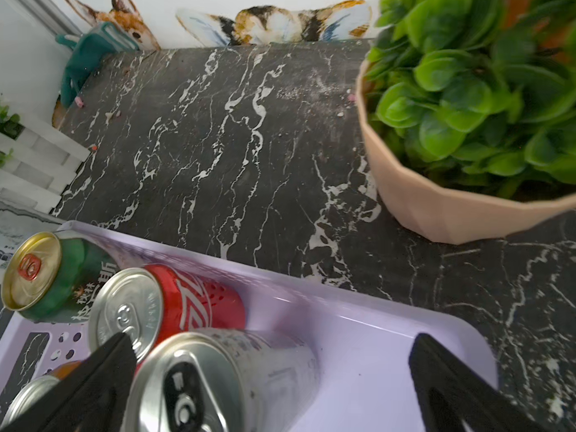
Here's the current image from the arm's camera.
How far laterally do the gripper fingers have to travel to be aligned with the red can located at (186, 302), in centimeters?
left: 5.7 cm

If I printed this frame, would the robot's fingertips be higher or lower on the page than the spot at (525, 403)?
higher

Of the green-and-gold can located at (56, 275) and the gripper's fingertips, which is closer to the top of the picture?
the green-and-gold can located at (56, 275)

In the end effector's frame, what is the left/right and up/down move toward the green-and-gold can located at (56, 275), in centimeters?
left: 16.0 cm, down: 5.9 cm

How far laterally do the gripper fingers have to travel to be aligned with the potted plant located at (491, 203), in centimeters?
right: 9.7 cm

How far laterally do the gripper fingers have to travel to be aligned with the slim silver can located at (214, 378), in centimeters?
left: 2.4 cm

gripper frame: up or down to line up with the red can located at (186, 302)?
down

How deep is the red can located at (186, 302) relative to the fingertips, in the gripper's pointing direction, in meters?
roughly 0.068 m

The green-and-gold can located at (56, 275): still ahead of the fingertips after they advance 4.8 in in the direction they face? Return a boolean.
false

